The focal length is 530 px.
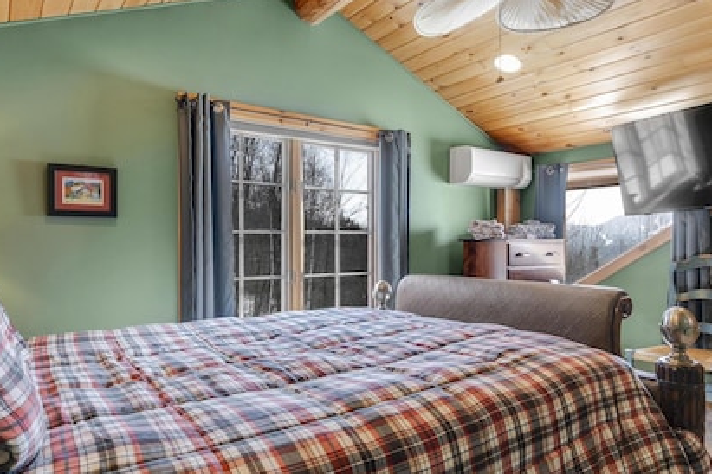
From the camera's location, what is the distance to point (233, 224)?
363 cm

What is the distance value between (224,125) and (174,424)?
8.63 ft

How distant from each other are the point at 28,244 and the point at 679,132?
4018mm

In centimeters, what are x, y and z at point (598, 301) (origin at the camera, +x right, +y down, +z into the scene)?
(91, 25, 197)

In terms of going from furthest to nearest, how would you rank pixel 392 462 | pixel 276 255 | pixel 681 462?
pixel 276 255 > pixel 681 462 > pixel 392 462

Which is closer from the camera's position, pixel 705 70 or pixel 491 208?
pixel 705 70

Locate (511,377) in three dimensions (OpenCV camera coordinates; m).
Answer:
(0.41, 0.37, 1.37)

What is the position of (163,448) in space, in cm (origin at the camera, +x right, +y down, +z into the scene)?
(-33, 37, 92)

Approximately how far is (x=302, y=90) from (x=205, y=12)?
801 millimetres

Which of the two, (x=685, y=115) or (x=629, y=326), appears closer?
(x=685, y=115)

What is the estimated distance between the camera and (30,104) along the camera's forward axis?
2.87 m

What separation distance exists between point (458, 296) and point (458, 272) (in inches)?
87.8

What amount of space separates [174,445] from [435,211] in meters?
3.83

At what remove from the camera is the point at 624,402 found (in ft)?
5.09

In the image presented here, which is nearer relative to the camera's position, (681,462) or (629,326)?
(681,462)

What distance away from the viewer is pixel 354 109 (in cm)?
411

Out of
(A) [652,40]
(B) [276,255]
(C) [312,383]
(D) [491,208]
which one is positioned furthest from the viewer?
(D) [491,208]

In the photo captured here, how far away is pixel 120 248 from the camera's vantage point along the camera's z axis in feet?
10.2

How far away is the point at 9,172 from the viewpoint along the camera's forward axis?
2.81 m

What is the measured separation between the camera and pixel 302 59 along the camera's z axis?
3.84 metres

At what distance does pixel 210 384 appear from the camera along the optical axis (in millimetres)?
1305

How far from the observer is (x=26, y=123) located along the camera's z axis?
2862 mm

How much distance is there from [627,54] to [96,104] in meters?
3.24
